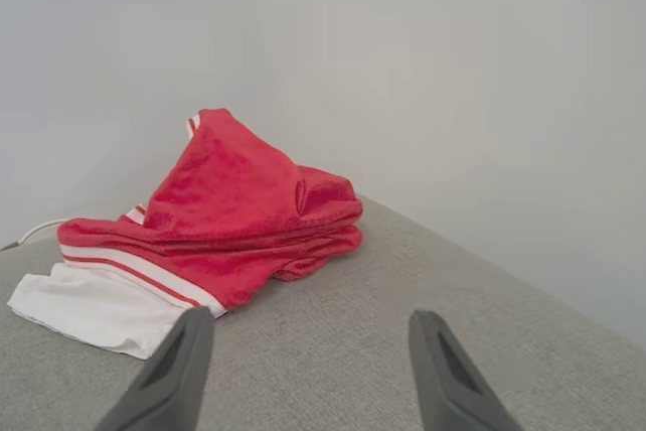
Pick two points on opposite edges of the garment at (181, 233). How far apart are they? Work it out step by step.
Physical size ≈ 22.2 cm
Edges: (29, 319), (302, 166)
Size in the image = √((302 - 29)² + (319 - 166)²) = 313 px
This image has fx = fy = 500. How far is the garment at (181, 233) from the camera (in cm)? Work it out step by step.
Distance = focal length × physical size / size in the image = 500 × 22.2 / 313 = 35.5 cm
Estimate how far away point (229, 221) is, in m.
0.344
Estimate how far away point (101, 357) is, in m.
0.309
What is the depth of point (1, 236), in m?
0.921
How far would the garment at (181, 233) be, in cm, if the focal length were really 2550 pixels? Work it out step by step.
Distance = focal length × physical size / size in the image = 2550 × 22.2 / 313 = 180.9 cm
